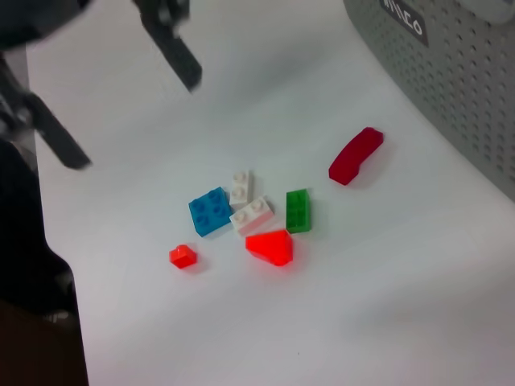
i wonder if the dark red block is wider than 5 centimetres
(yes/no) No.
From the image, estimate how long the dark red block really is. 5.0 centimetres.
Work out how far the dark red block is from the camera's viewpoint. 36.2 centimetres.
